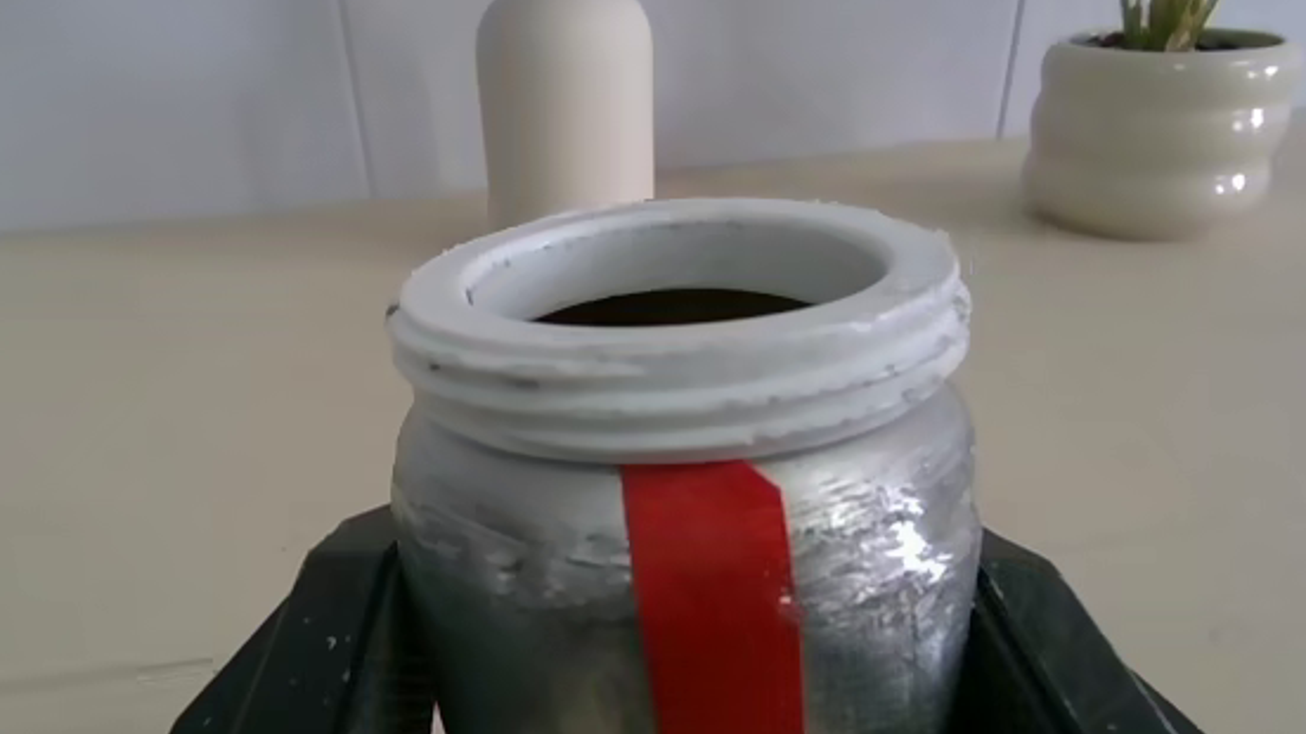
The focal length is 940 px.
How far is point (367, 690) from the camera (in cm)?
6.5
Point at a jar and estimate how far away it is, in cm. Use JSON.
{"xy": [703, 382], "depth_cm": 5.8}
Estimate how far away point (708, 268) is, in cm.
8.3
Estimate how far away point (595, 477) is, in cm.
6.1
